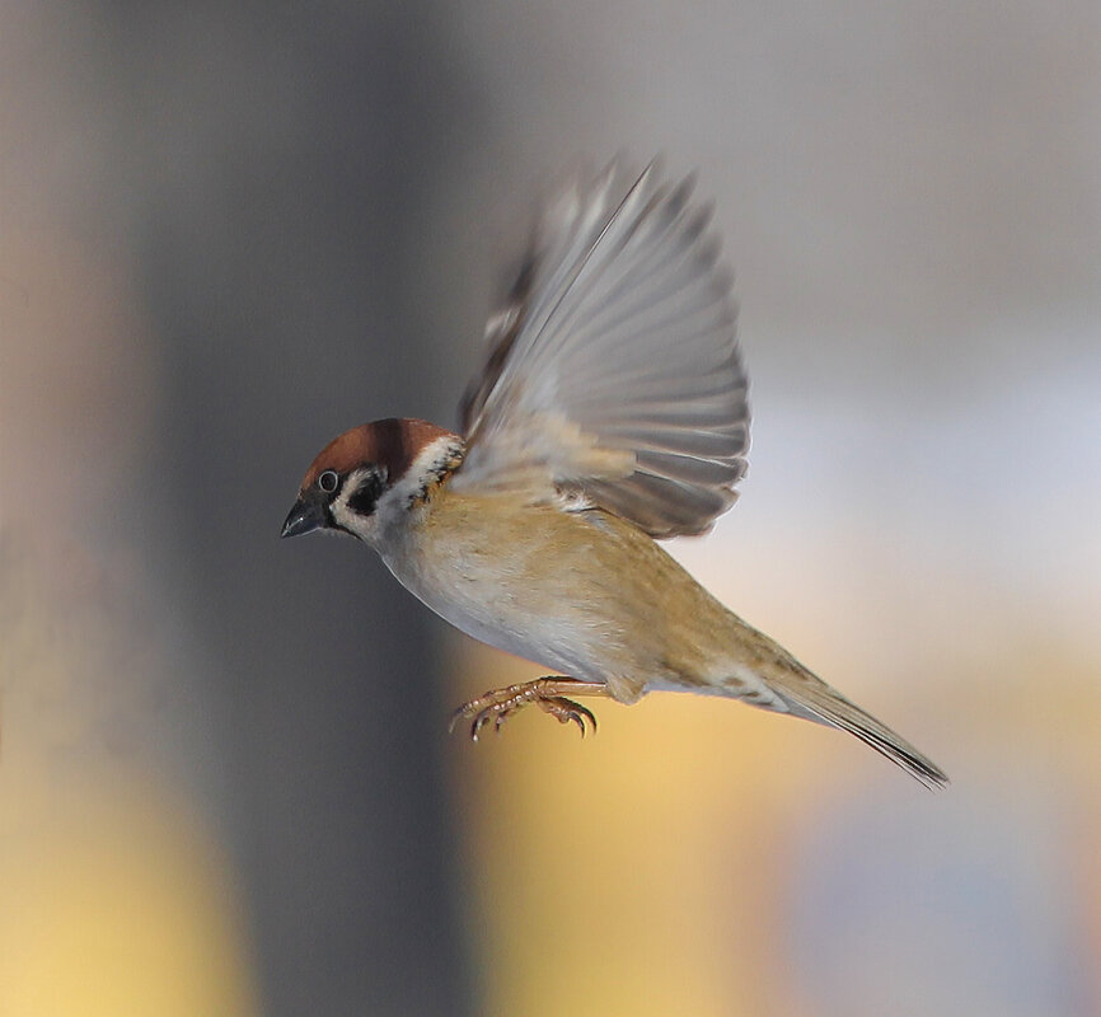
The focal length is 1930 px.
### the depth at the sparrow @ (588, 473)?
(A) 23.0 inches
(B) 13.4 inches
(B) 13.4 inches

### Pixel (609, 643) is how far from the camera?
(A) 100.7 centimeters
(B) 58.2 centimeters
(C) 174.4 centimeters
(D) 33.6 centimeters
(D) 33.6 centimeters

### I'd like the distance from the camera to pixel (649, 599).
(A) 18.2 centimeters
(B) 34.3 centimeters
(B) 34.3 centimeters

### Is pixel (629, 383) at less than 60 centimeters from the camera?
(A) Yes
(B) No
(A) Yes

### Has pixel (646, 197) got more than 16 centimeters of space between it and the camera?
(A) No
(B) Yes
(B) Yes

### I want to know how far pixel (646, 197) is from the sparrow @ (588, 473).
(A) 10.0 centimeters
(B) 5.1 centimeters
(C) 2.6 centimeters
(B) 5.1 centimeters

